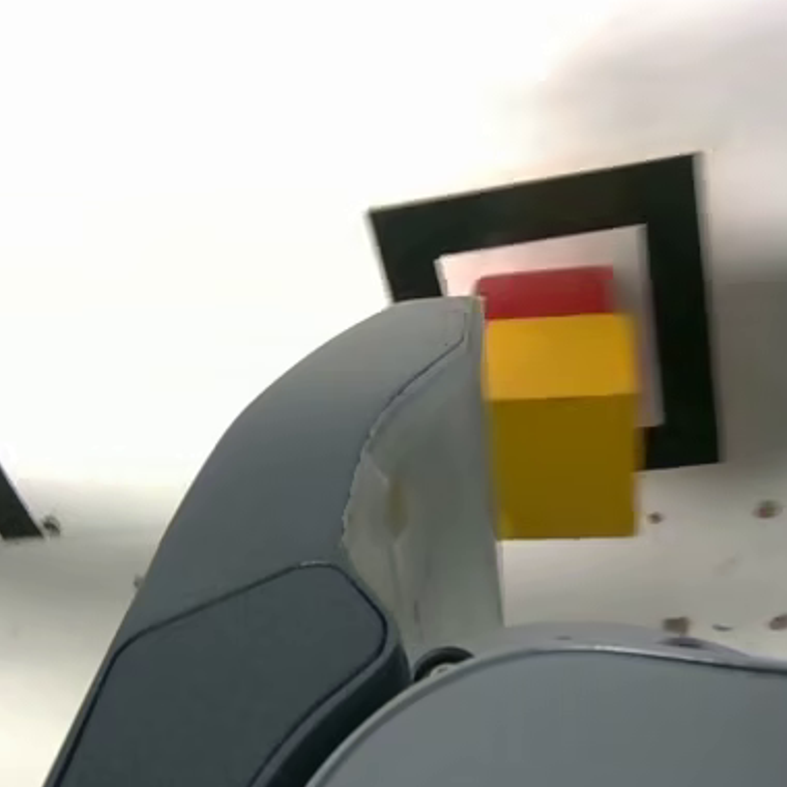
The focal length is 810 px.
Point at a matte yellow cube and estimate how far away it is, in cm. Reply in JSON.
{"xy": [560, 373], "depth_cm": 18.5}
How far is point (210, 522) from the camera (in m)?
0.082
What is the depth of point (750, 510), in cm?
28.3
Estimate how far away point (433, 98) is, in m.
0.224
